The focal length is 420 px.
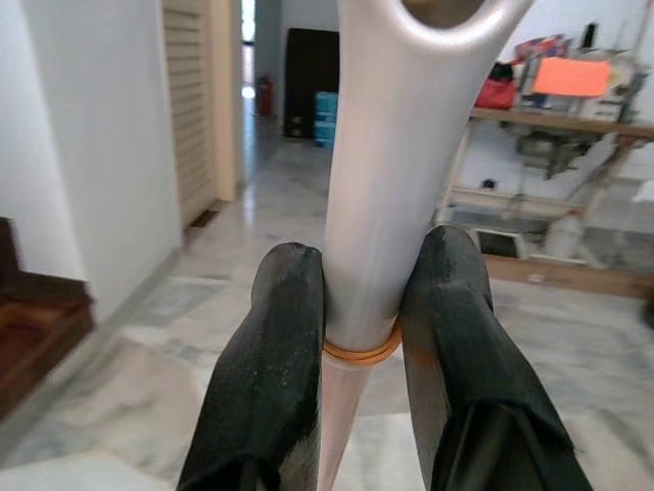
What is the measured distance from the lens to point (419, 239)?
0.081 metres

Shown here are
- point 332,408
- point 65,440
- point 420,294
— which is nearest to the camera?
point 420,294

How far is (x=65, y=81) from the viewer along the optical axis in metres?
0.943

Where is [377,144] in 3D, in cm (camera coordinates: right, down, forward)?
(0.7, -1.6, 6.6)

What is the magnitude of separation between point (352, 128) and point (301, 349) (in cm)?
3.6

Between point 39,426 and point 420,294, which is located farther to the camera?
point 39,426

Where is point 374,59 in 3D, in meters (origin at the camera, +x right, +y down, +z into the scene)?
(0.006, -0.027, 0.060)

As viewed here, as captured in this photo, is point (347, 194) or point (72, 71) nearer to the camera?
point (347, 194)

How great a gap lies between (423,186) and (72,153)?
1129 millimetres

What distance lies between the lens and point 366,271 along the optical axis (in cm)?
8.3

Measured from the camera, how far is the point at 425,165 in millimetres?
68

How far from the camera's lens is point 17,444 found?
913 mm

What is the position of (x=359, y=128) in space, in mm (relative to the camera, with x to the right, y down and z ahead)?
(5, -19, 67)

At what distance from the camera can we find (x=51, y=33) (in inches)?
35.27

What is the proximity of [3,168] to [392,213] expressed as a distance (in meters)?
1.200

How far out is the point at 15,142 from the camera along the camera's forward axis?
0.941 metres

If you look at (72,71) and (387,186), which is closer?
(387,186)

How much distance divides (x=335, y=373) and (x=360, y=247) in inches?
1.78

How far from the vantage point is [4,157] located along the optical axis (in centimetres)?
95.8

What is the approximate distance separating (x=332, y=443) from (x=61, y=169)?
106.3cm

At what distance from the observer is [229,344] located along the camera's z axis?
2.75 inches

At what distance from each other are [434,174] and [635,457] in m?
1.334

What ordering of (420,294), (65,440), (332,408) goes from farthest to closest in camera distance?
(65,440)
(332,408)
(420,294)
